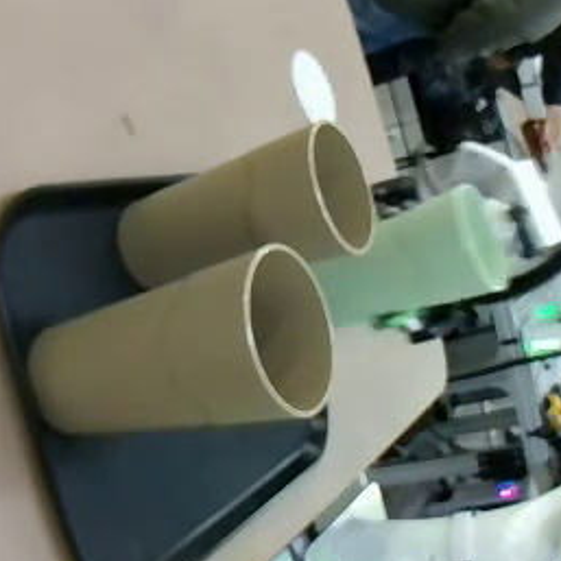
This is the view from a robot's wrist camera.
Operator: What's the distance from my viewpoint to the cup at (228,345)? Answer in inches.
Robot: Approximately 13.0in.
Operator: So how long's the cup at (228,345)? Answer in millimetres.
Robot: 155mm end to end.
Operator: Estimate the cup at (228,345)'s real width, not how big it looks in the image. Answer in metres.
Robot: Probably around 0.065m.
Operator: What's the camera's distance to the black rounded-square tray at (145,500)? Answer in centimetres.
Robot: That's 46.4cm.
